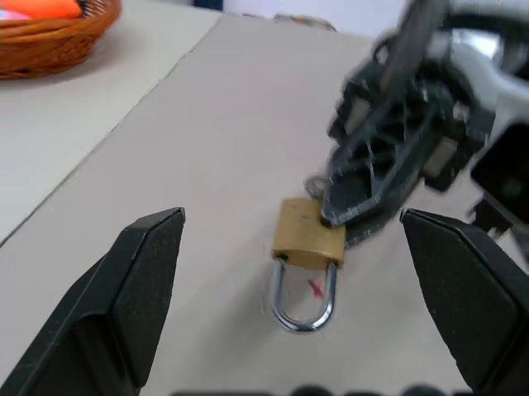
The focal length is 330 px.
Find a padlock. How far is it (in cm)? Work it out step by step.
Position in the image: (306, 243)
Edges: (277, 264), (338, 268)
Size in the image = sqrt((338 - 277)^2 + (268 - 264)^2) = 61 px
Real size ≈ 2.1 cm
Depth = focal length * real size / size in the image = 330 * 2.1 / 61 = 11.4 cm
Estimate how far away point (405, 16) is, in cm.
11.5
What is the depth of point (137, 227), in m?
0.08
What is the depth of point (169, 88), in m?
0.40
